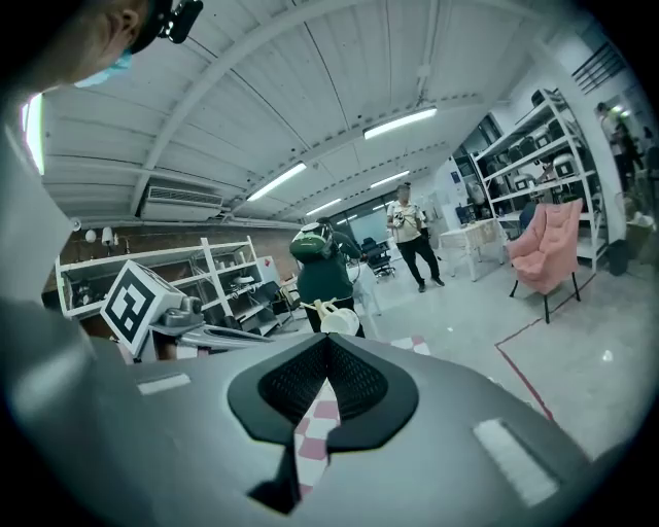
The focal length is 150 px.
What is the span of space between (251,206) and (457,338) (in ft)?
14.922

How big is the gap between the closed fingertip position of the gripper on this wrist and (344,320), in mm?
329

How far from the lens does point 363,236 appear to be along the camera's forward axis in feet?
15.589

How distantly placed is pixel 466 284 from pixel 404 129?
302.4 cm

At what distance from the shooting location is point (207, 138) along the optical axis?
130.5 cm

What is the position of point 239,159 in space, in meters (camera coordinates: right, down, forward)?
(-1.369, -1.509, 1.926)

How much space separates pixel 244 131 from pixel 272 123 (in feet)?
1.210

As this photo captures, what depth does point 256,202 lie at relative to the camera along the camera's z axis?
3.522 metres

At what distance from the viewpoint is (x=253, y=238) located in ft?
12.895

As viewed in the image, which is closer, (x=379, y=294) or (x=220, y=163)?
(x=220, y=163)

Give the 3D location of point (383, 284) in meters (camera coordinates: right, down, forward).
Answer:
(1.234, 0.599, 3.450)

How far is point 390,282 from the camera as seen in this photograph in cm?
339.4

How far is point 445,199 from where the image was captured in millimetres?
4541

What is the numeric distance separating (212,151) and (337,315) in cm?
252.2

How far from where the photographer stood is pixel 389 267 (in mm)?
4038

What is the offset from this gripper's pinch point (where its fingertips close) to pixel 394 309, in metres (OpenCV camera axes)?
(0.977, 0.705, 2.060)

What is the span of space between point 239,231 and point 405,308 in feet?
12.879

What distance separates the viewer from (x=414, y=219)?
2151 mm

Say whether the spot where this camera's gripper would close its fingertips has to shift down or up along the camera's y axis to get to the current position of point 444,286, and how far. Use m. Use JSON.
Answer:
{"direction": "down", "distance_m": 0.390}

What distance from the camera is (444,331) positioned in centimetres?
127.6

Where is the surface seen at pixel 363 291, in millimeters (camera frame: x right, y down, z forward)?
(319, 311, 1419)

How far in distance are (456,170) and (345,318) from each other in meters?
6.929

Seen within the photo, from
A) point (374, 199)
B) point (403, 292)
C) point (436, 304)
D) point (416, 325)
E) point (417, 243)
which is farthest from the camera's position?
point (374, 199)

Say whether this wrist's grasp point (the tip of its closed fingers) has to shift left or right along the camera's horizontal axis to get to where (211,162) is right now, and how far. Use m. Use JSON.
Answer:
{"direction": "left", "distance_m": 1.694}

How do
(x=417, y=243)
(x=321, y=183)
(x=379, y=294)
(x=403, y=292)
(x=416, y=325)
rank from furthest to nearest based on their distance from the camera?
(x=321, y=183)
(x=379, y=294)
(x=403, y=292)
(x=417, y=243)
(x=416, y=325)

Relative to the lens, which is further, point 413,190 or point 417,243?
point 413,190

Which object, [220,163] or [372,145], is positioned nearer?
[220,163]
